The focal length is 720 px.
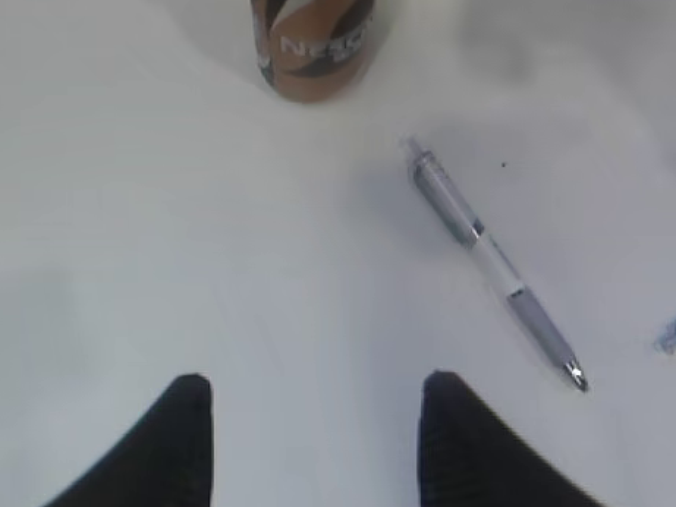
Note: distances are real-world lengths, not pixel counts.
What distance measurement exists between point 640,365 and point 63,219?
0.953 feet

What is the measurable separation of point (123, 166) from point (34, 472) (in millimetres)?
153

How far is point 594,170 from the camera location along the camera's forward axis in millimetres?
378

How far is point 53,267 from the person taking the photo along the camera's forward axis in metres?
0.352

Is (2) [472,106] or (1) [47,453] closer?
(1) [47,453]

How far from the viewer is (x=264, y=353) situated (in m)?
0.348

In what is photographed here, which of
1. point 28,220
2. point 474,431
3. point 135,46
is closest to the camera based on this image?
point 474,431

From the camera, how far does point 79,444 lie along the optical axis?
0.334m

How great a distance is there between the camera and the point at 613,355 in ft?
1.168

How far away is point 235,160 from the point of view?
37.0 centimetres

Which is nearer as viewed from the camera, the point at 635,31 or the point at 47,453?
the point at 47,453

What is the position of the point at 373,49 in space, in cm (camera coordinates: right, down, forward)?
(1.9, -11.1, 38.9)

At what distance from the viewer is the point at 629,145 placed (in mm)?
382

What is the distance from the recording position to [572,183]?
1.233ft

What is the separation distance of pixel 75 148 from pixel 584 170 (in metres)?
0.262

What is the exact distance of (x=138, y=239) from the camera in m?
0.357

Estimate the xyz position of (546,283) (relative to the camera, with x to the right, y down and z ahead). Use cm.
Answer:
(10.2, 1.5, 36.3)

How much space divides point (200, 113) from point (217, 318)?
0.109 meters

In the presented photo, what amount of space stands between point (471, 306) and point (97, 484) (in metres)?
0.290

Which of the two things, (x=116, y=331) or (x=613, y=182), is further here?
(x=613, y=182)

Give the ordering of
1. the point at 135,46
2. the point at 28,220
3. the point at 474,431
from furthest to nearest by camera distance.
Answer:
the point at 135,46, the point at 28,220, the point at 474,431

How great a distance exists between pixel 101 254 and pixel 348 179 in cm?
13.0

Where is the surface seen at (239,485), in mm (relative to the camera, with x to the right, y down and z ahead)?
(-45, 107, 334)
